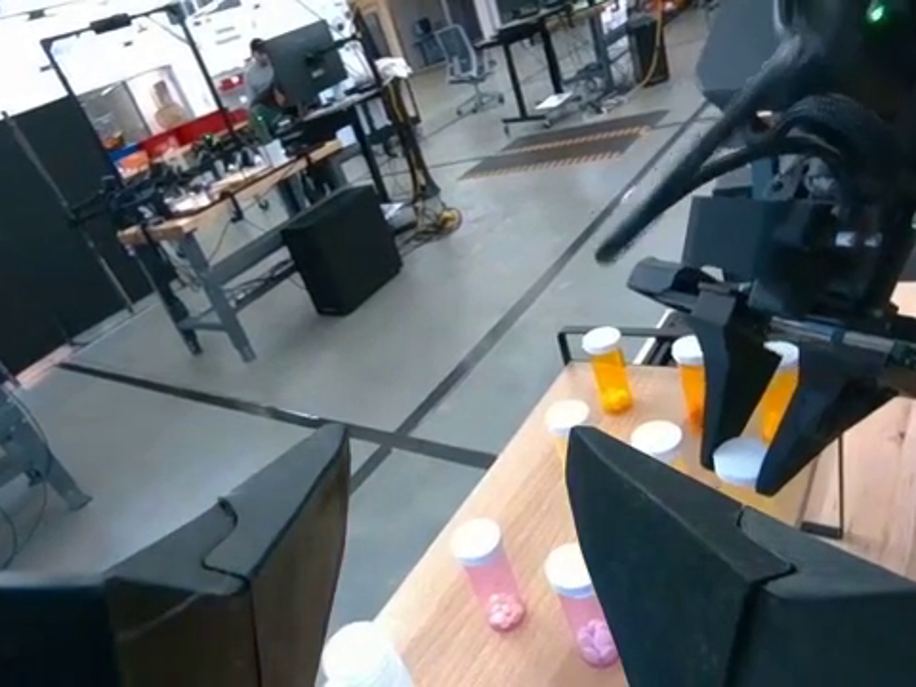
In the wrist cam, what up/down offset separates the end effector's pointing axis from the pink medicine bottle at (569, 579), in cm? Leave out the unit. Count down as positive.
+13.7
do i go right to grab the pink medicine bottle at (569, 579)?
Yes.
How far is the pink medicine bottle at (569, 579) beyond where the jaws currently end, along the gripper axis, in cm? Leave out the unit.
12.9
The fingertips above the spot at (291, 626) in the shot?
Yes.
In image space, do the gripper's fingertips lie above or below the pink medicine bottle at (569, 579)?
Above.
